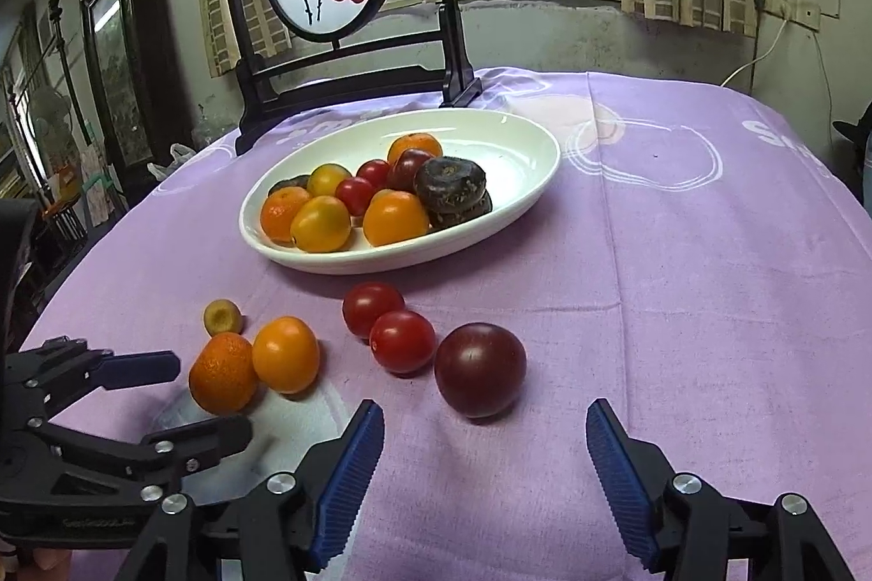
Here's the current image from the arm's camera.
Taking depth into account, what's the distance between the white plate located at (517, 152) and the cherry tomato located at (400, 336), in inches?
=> Just about 8.5 in.
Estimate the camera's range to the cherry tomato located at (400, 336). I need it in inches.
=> Depth: 6.8 in.
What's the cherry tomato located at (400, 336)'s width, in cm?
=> Something like 3.0 cm.
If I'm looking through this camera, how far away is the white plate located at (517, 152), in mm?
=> It's roughly 320 mm from the lens.
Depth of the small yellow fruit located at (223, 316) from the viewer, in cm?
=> Approximately 20.0 cm.
